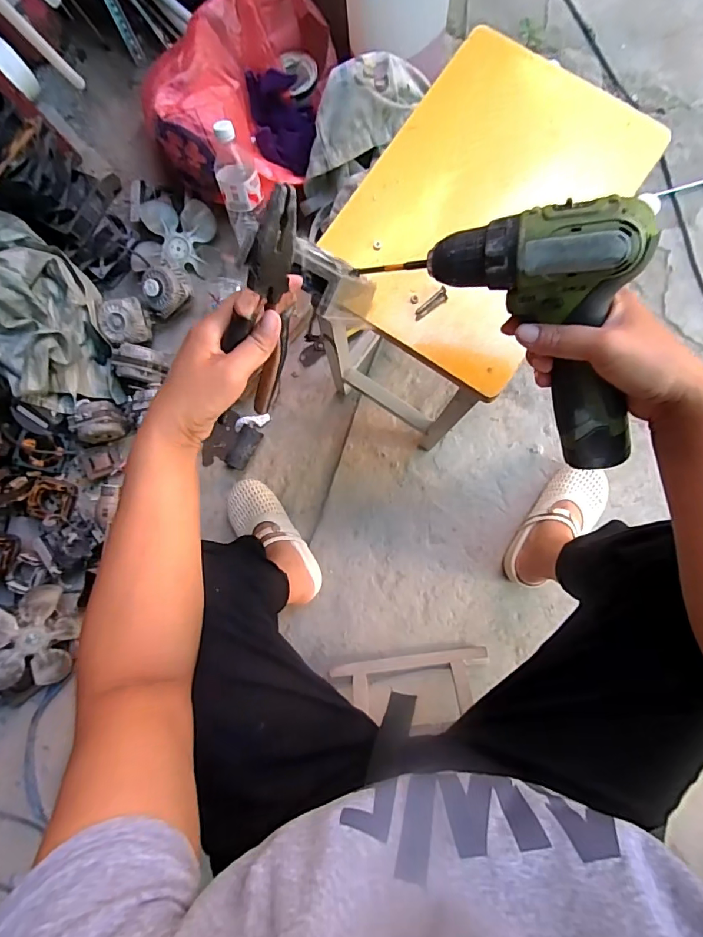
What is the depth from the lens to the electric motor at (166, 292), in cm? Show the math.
Opposite edges: (165, 265), (165, 320)
Physical span across the view ≈ 10.6 cm
Span in pixels = 320 - 265 = 55 px
Focal length ≈ 450 px
Depth = focal length * physical span / span in pixels = 450 * 10.6 / 55 = 86.7 cm
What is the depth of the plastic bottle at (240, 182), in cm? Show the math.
Opposite edges: (214, 122), (251, 246)
Physical span across the view ≈ 22.9 cm
Span in pixels = sqrt((251 - 214)^2 + (246 - 122)^2) = 129 px
Depth = focal length * physical span / span in pixels = 450 * 22.9 / 129 = 79.9 cm
